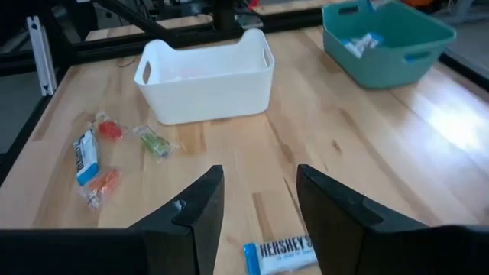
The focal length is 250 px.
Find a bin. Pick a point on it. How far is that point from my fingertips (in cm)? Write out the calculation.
Where the fingertips would meet: at (267, 177), depth ≈ 10.9 cm
Bin: at (386, 42), depth ≈ 49.5 cm
Forward = object depth - fingertip depth = 49.5 - 10.9 = 38.6 cm
Right of the fingertips ≈ 27.6 cm
Down from the fingertips ≈ -20.5 cm
Total distance = sqrt(forward^2 + right^2 + down^2) = sqrt(38.6^2 + 27.6^2 + (-20.5)^2) = 51.7 cm
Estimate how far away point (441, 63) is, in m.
0.45
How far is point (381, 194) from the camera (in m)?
0.28
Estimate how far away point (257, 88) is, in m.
0.35
